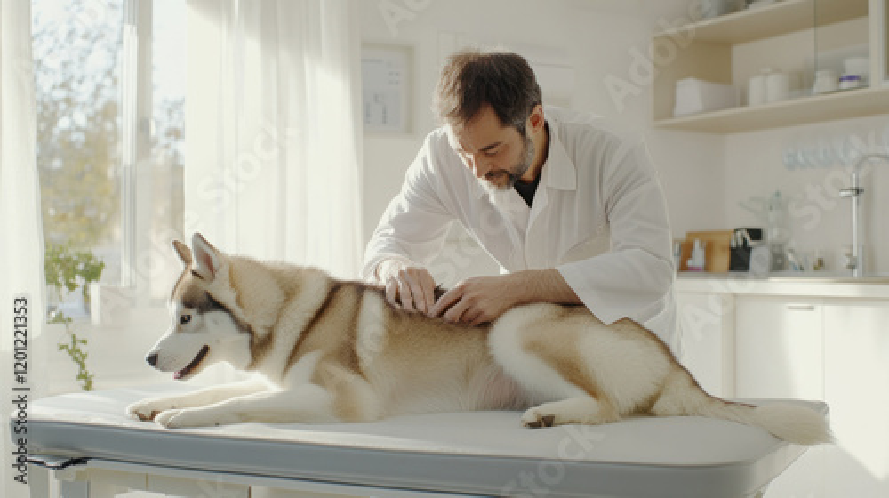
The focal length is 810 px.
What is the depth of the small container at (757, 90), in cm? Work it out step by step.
Edge pixels: (757, 75), (757, 105)
True size ≈ 13.4 cm
Size in pixels = 105 - 75 = 30 px
Distance = focal length · true size / size in pixels = 810 · 13.4 / 30 = 361.8 cm
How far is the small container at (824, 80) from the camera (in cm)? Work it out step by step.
Edge pixels: (813, 83), (838, 83)
True size ≈ 10.1 cm
Size in pixels = 838 - 813 = 25 px
Distance = focal length · true size / size in pixels = 810 · 10.1 / 25 = 327.2 cm
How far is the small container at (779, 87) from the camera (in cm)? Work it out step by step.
Edge pixels: (778, 71), (778, 101)
True size ≈ 12.7 cm
Size in pixels = 101 - 71 = 30 px
Distance = focal length · true size / size in pixels = 810 · 12.7 / 30 = 342.9 cm
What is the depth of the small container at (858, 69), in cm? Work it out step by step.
Edge pixels: (862, 56), (862, 84)
True size ≈ 11.1 cm
Size in pixels = 84 - 56 = 28 px
Distance = focal length · true size / size in pixels = 810 · 11.1 / 28 = 321.1 cm
